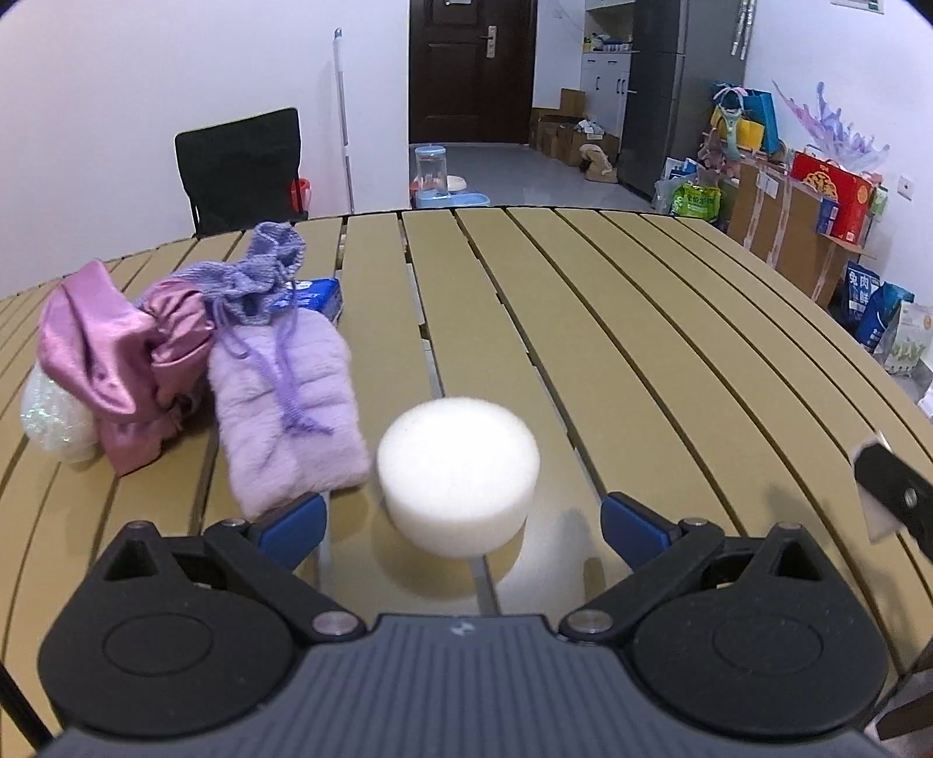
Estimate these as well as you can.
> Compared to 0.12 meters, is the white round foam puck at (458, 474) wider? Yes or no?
no
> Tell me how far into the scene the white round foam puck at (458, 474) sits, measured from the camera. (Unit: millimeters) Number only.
150
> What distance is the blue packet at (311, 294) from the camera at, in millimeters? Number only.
252
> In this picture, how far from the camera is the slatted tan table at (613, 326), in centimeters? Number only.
28.5
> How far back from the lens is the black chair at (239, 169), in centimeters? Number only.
94.5
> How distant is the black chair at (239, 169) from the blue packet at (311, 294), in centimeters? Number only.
101.1
